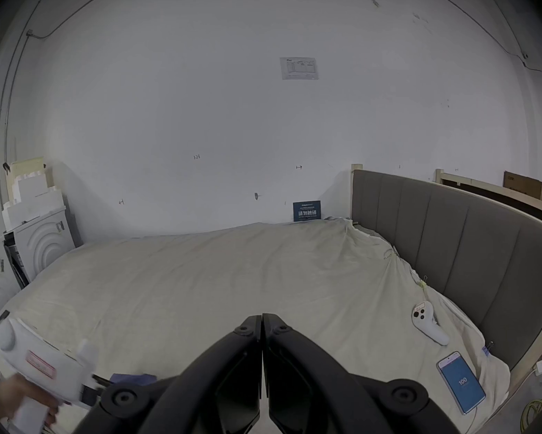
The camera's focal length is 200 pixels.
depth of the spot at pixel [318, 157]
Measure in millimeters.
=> 1152 mm
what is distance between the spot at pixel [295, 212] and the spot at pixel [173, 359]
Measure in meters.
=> 1.038 m
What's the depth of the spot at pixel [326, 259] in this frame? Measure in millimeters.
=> 700 mm
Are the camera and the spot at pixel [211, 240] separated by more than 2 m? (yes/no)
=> No
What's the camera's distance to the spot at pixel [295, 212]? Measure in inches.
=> 48.7 in
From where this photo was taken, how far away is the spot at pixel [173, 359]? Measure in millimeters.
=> 334 mm
